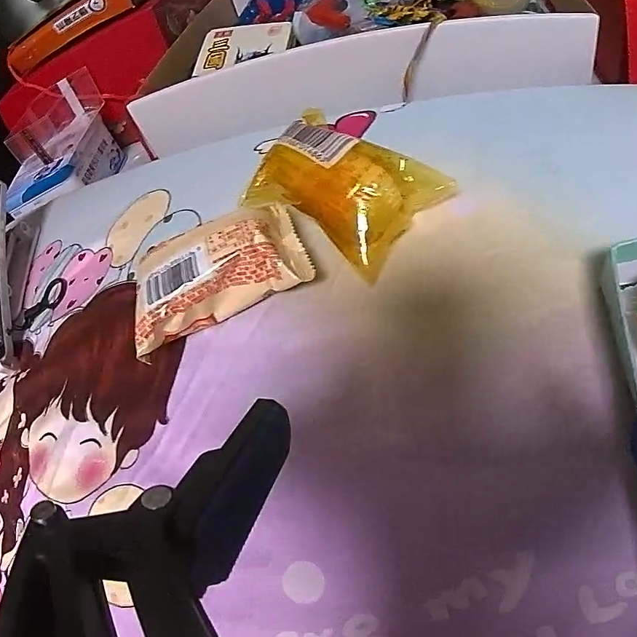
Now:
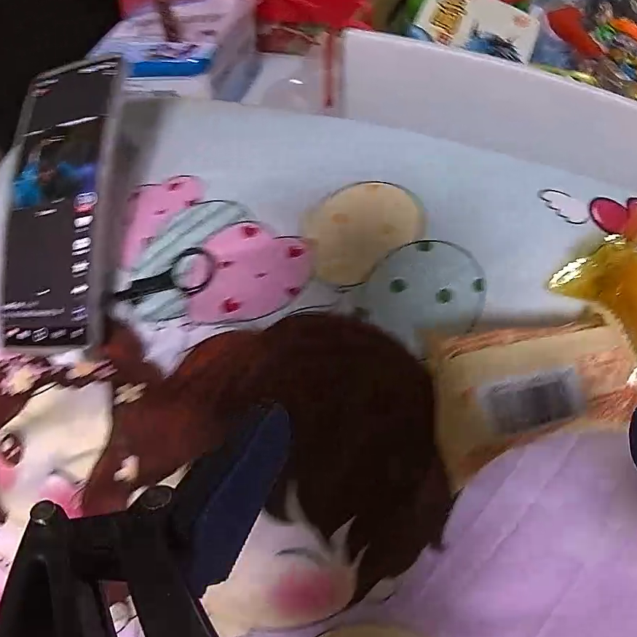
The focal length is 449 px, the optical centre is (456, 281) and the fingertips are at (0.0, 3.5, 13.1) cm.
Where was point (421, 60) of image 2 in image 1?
[175, 98]
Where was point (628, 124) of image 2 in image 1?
[329, 61]
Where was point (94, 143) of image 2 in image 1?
out of view
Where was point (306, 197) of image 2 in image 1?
[109, 222]
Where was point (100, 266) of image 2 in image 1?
[6, 309]
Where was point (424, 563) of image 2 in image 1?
[156, 434]
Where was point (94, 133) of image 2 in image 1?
out of view
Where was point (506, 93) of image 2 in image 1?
[233, 90]
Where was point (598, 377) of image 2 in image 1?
[221, 245]
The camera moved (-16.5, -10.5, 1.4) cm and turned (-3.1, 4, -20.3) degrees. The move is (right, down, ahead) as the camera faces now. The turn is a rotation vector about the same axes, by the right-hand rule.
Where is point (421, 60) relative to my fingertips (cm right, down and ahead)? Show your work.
Match in image 1: (175, 98)
Lens distortion: too large to triangulate
Estimated depth ≈ 26.0 cm
Right of the camera ≈ -2.3 cm
Down from the camera ≈ -14.1 cm
Offset = (right, down, depth) - fingertips = (-2.3, -14.1, 26.0) - (0.0, 3.5, 13.1) = (-2.3, -17.6, 12.9) cm
If I closed now, would that point be between the fingertips? no
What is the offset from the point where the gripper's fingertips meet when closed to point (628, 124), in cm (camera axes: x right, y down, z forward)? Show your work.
Match in image 1: (329, 61)
Lens distortion: too large to triangulate
Estimated depth ≈ 27.1 cm
Right of the camera ≈ 11.5 cm
Down from the camera ≈ -10.5 cm
Offset = (right, down, depth) - fingertips = (11.5, -10.5, 27.1) - (0.0, 3.5, 13.1) = (11.5, -14.0, 14.0) cm
If I closed now, would that point be between the fingertips? no
